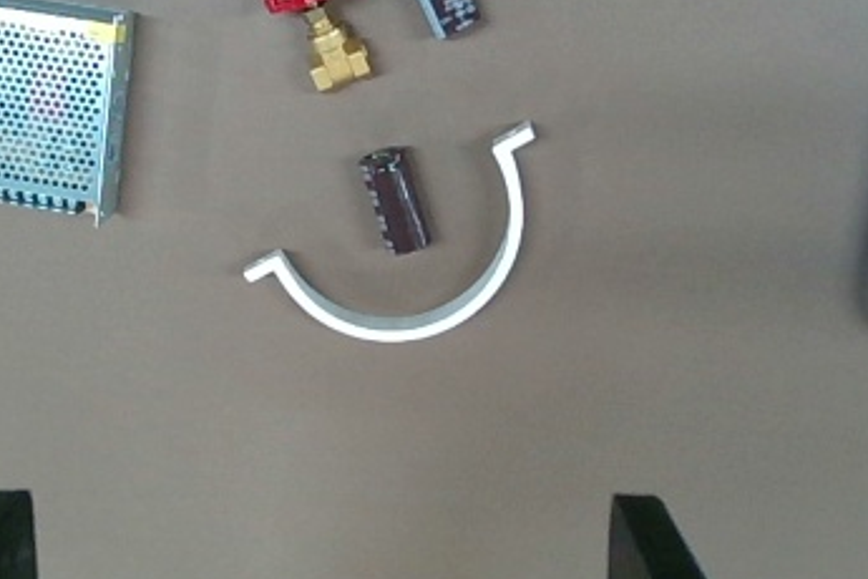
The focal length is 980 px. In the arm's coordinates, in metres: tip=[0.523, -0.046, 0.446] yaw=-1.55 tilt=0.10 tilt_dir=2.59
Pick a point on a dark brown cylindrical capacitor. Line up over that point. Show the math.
Dark brown cylindrical capacitor: pixel (388, 174)
Where the gripper would land: (404, 159)
Offset right in the picture ≈ -0.009 m
Offset up in the picture ≈ -0.009 m
Picture right, in the arm's axes = (cos(yaw), sin(yaw)) = (cos(-1.55), sin(-1.55)) = (0.021, -1.000)
Picture up, in the arm's axes = (-sin(yaw), cos(yaw)) = (1.000, 0.021)
Move = offset right · picture right + offset up · picture up = -0.009 · (0.021, -1.000) + (-0.009) · (1.000, 0.021) = (-0.009, 0.009) m
Goal = tip + move = (0.523, -0.046) + (-0.009, 0.009) = (0.514, -0.037) m
Distance to move = √((-0.009)² + 0.009²) = 0.013 m
Lined up to begin with (within 0.02 m)? 0.013 < 0.02, so yes
